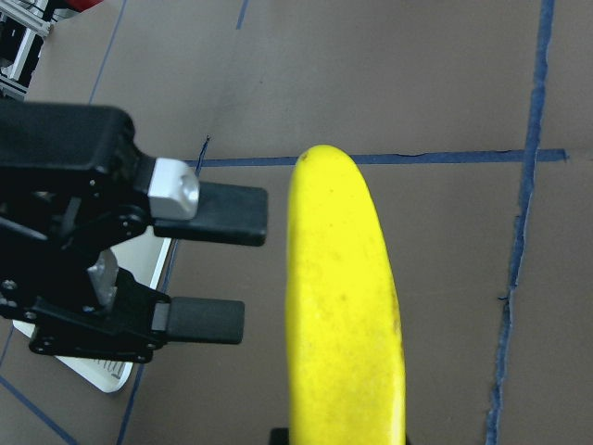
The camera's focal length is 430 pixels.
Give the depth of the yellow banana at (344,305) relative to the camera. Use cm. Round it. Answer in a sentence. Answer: The yellow banana at (344,305) appears at a camera distance of 13 cm.
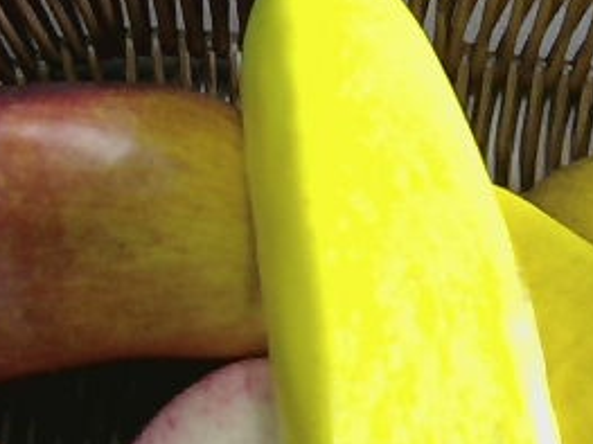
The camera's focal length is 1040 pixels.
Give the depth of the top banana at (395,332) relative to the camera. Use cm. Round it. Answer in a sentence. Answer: The top banana at (395,332) appears at a camera distance of 14 cm.
